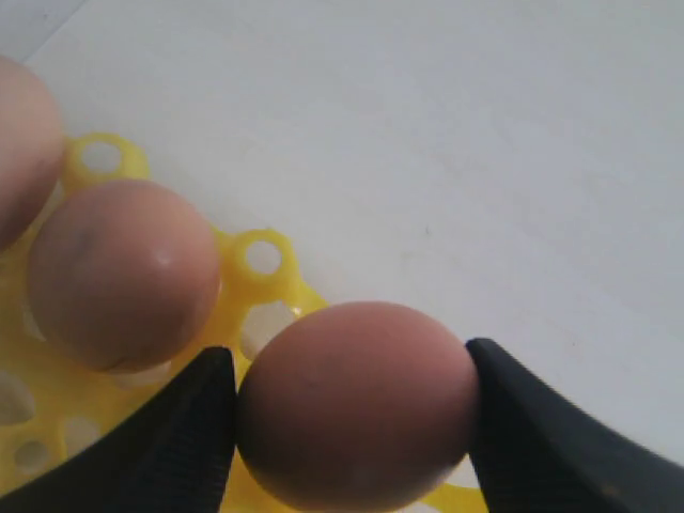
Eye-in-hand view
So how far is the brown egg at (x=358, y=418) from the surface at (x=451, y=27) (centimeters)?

18.7

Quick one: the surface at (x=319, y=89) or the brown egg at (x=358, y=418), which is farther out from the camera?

surface at (x=319, y=89)

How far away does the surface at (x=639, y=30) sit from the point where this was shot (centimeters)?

25.3

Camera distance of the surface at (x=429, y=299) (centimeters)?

19.6

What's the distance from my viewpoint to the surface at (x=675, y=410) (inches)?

8.3

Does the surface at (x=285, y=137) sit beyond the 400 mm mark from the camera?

No

